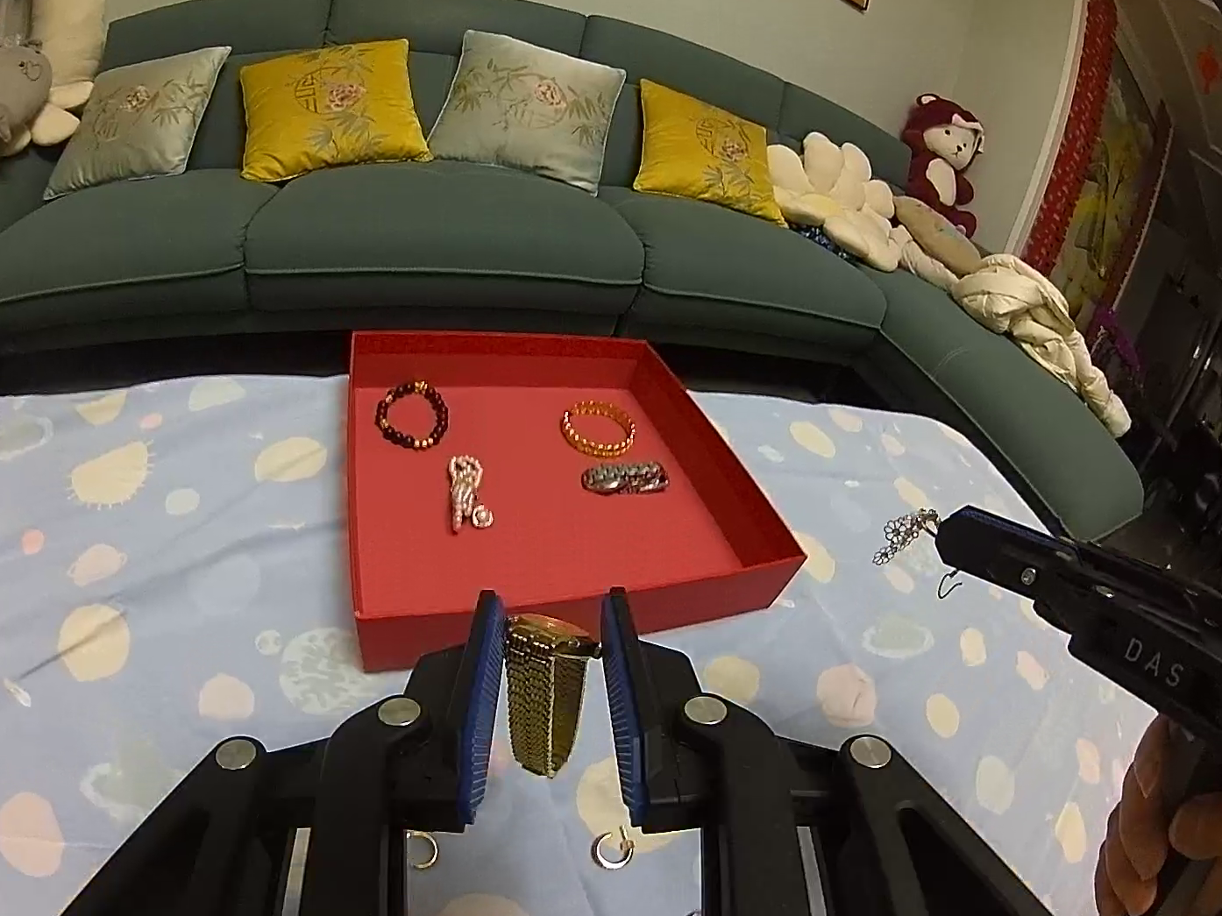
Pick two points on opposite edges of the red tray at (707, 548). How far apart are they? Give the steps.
Actual span ≈ 24.6 cm
Opposite edges: (348, 504), (729, 449)
Apparent span = √((729 - 348)² + (504 - 449)²) = 385 px
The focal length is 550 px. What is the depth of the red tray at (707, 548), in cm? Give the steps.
Distance = focal length × actual span / apparent span = 550 × 24.6 / 385 = 35.1 cm
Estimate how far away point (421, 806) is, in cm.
6.1
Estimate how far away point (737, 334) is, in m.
1.085
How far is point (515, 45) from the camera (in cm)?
102.0
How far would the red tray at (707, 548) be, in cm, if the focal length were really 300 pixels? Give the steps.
Distance = focal length × actual span / apparent span = 300 × 24.6 / 385 = 19.2 cm
